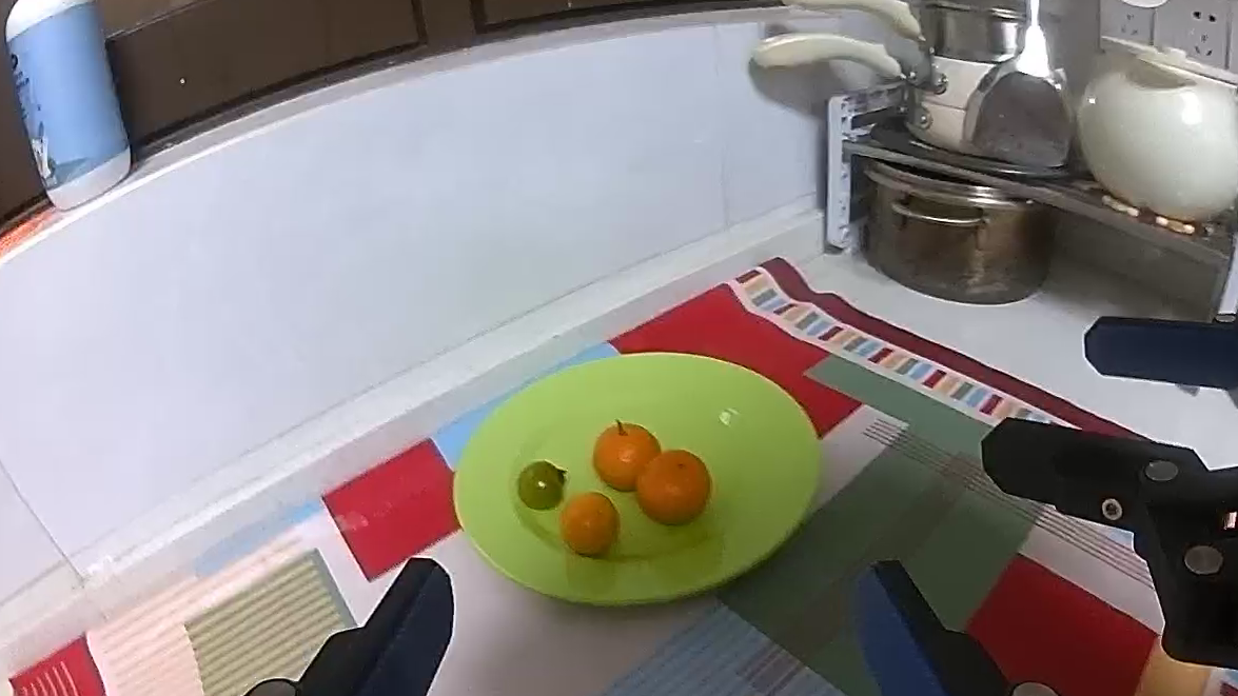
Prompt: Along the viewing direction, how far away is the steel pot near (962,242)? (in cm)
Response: 49.7 centimetres

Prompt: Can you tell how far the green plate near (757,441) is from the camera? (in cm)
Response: 39.1 centimetres

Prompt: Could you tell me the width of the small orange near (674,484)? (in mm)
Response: 41 millimetres

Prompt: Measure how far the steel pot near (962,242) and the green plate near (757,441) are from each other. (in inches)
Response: 10.9 inches

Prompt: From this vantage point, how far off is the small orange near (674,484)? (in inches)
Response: 13.2 inches

